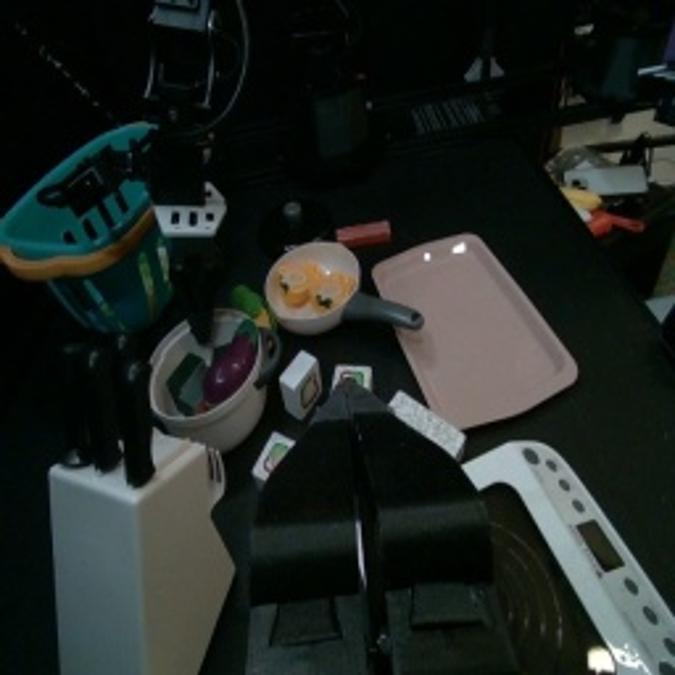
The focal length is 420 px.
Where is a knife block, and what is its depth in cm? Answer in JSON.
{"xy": [119, 541], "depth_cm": 22.5}
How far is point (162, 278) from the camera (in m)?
0.496
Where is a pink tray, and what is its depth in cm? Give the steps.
Location: (489, 330)
Opposite edges: (435, 242), (516, 413)
Span in pixels = sqrt((516 - 435)**2 + (413 - 242)**2) = 189 px
True span ~ 20.3 cm
Depth = focal length * true span / span in pixels = 420 * 20.3 / 189 = 45.1 cm
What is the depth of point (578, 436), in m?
0.344
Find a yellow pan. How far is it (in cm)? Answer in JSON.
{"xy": [317, 275], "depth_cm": 49.8}
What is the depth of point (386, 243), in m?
0.538
